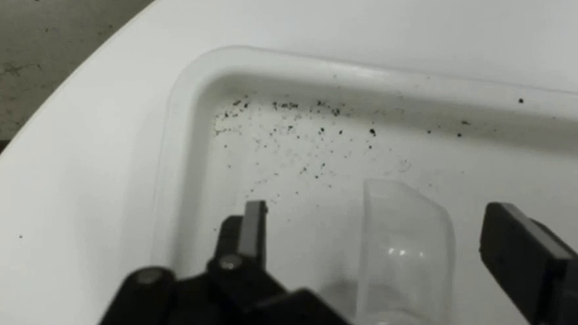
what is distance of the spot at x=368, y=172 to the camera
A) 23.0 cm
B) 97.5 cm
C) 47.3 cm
A) 23.0 cm
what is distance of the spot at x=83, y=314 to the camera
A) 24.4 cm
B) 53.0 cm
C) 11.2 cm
A) 24.4 cm
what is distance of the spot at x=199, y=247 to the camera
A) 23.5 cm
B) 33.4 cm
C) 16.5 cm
A) 23.5 cm
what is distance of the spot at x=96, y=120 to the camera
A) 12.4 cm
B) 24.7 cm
B) 24.7 cm
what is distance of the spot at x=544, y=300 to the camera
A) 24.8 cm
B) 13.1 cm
B) 13.1 cm
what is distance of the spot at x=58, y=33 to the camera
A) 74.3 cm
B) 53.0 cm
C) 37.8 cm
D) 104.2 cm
D) 104.2 cm
